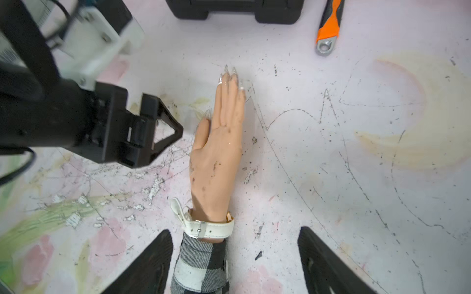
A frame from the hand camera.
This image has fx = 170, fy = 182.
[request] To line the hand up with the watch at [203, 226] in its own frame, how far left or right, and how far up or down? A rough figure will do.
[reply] The gripper should go 33 millimetres to the left and 67 millimetres down.
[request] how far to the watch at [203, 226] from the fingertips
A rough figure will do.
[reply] Around 95 millimetres, I'd say.
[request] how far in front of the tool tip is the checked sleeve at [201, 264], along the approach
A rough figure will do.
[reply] 38 millimetres in the pointing direction.
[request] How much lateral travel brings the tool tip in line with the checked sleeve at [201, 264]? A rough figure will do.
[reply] Estimate: 34 millimetres to the left.
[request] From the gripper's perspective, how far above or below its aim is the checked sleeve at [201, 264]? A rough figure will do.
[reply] It's 94 millimetres down.
